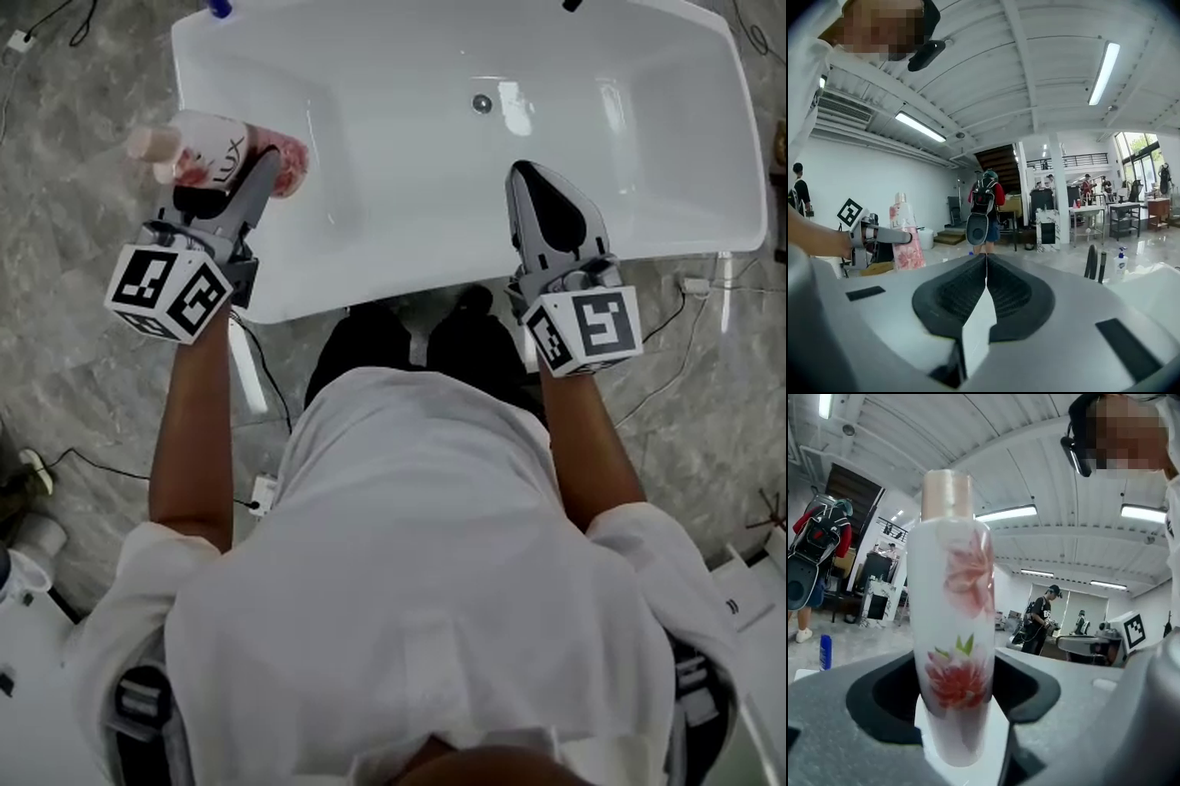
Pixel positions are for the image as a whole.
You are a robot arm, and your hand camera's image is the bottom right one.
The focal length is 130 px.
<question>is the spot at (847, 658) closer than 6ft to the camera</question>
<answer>yes</answer>
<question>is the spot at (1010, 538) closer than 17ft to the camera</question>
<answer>yes</answer>
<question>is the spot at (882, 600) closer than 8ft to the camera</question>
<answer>yes</answer>
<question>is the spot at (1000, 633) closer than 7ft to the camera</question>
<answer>no</answer>
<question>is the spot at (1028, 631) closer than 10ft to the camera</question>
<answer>yes</answer>
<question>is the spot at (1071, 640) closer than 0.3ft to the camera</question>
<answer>no</answer>
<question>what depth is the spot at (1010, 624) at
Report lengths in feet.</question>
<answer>19.8</answer>
